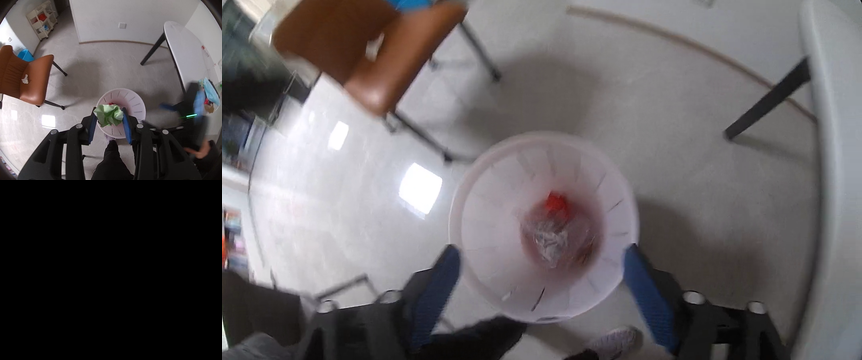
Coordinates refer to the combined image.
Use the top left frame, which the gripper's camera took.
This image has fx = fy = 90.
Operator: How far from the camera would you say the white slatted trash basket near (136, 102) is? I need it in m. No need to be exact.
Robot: 0.46 m
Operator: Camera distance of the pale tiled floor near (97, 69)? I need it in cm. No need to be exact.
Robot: 104 cm
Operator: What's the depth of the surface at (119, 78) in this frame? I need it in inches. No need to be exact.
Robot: 40 in
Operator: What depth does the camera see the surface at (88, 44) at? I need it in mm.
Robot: 1162 mm
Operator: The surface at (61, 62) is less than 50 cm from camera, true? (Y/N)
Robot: N
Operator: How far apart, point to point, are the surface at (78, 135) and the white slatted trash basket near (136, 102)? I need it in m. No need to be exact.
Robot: 0.44 m
